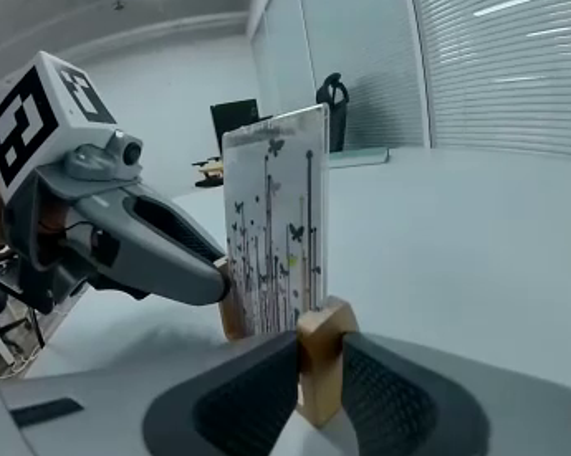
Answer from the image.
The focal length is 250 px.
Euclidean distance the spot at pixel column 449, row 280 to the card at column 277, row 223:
17.3 cm
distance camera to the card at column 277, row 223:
12.4 cm
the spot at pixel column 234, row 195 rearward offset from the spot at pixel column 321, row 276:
3.2 cm
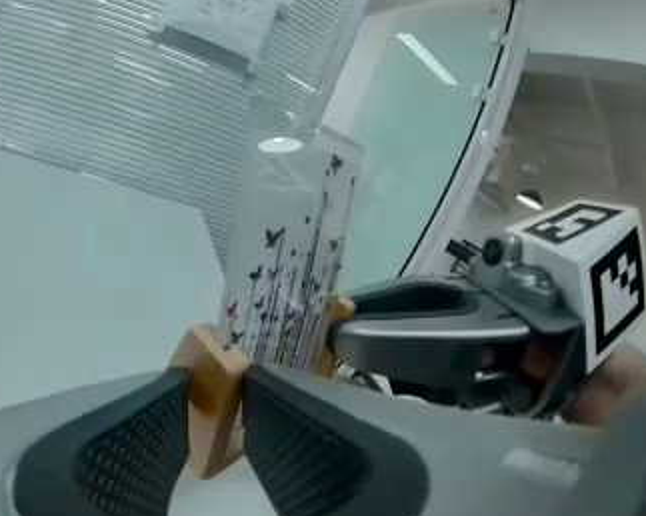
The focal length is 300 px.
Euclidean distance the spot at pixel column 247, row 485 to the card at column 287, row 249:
27.3 cm
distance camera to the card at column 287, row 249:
12.1 cm
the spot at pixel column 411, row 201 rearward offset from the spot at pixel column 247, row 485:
147.9 cm
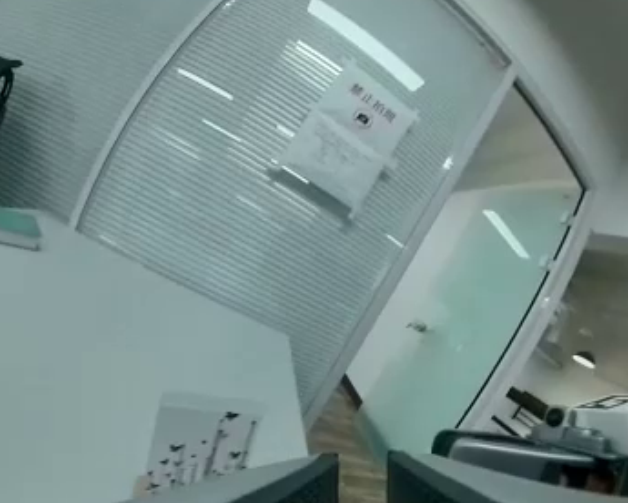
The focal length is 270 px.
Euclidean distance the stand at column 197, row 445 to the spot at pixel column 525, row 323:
169.6 cm
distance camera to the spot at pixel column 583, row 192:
130.7 cm
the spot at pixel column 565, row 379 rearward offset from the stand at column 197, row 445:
349.3 cm
